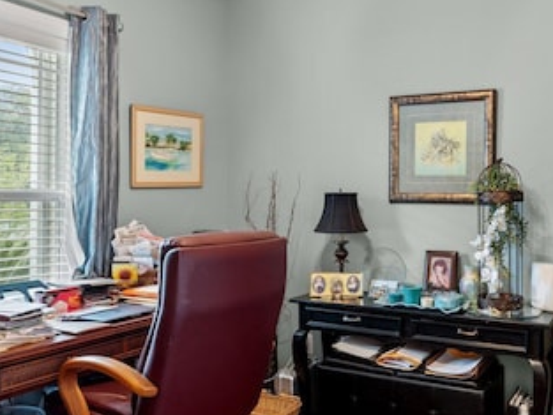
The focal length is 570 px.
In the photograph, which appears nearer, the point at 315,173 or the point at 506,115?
the point at 506,115

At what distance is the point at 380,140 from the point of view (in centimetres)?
345

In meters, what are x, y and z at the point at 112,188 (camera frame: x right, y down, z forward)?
(-0.86, -0.11, 3.19)

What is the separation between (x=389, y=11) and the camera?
3387mm

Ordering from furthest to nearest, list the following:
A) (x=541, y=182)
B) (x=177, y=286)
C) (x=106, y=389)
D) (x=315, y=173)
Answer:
1. (x=315, y=173)
2. (x=541, y=182)
3. (x=106, y=389)
4. (x=177, y=286)

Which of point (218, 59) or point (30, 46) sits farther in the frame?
point (218, 59)

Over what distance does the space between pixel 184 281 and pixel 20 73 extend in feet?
5.55

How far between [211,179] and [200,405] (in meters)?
2.12

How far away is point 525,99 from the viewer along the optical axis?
2.94 metres

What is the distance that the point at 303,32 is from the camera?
375cm

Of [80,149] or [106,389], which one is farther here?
[80,149]

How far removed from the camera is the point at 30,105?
3.03 m

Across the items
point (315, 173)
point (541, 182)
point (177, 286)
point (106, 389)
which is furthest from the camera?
point (315, 173)

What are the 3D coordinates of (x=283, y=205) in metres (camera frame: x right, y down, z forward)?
(0.06, -0.01, 3.87)

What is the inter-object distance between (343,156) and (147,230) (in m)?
1.26

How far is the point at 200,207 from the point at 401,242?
1374 mm

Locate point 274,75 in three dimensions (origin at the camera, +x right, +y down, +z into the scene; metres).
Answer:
(0.00, -0.90, 3.89)

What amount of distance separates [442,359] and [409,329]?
24 centimetres

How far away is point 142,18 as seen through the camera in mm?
3477

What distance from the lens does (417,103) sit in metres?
3.28

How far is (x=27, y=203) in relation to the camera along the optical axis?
3.03 meters

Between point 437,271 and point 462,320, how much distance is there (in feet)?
1.54

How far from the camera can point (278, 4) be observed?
3.86 meters
